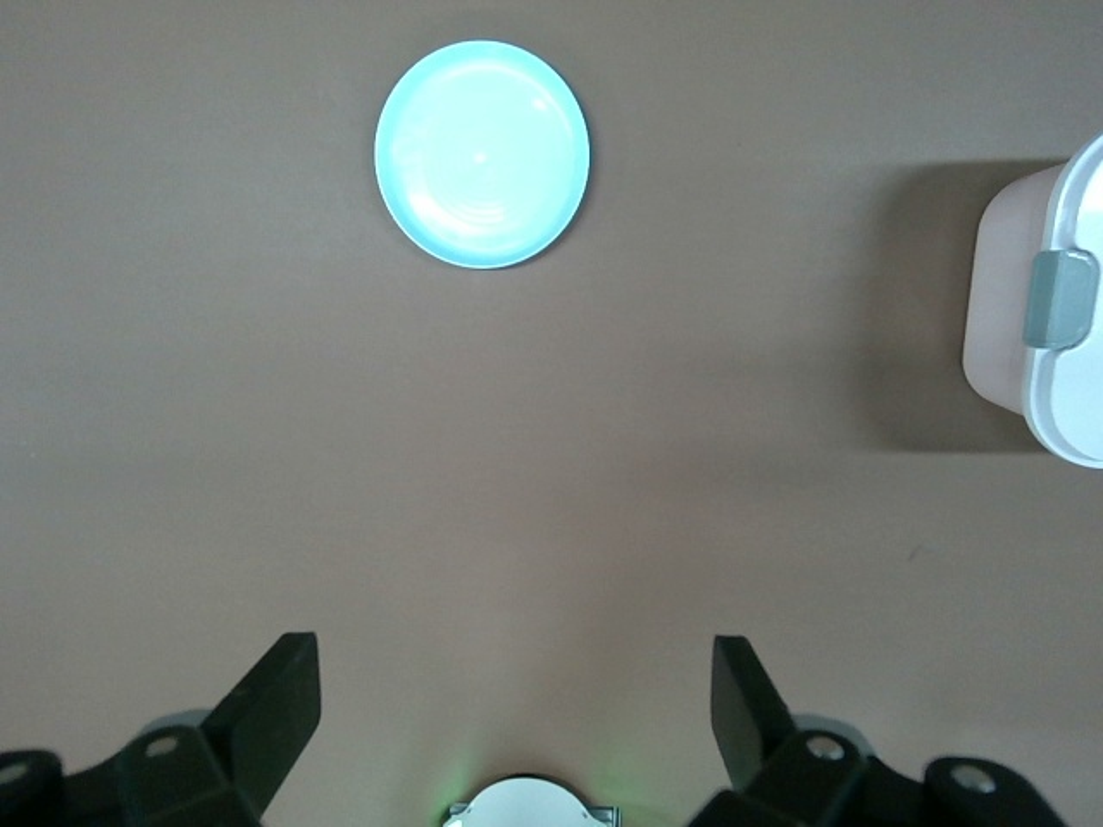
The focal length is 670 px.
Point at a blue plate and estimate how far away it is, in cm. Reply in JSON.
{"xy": [479, 136], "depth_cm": 57.6}
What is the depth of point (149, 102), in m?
0.589
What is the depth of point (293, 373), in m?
0.636
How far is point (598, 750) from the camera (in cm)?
70.7
